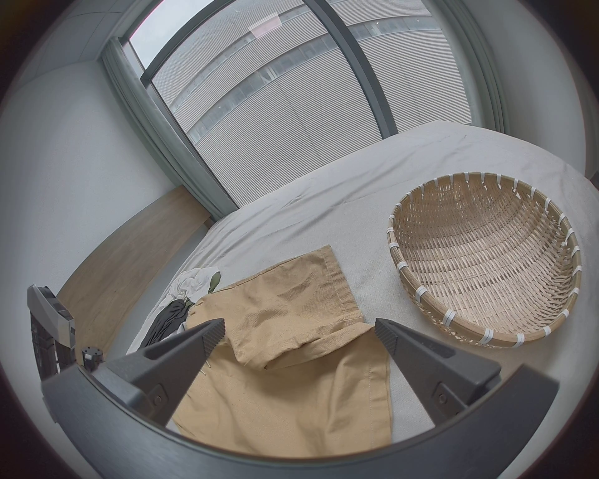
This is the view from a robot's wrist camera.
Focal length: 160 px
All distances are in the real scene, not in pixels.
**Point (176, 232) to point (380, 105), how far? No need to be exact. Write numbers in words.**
one hundred sixty-five centimetres

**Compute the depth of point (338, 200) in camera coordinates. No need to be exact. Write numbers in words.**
fifty-one centimetres

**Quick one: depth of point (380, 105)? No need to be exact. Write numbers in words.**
seventy-seven centimetres

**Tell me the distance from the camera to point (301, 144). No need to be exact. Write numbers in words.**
one hundred eight centimetres

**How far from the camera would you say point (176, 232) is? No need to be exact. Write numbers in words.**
one hundred three centimetres

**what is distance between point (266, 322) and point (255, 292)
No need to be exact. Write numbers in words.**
thirteen centimetres

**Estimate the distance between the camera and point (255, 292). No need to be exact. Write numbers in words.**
thirty-seven centimetres

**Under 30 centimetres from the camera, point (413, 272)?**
yes

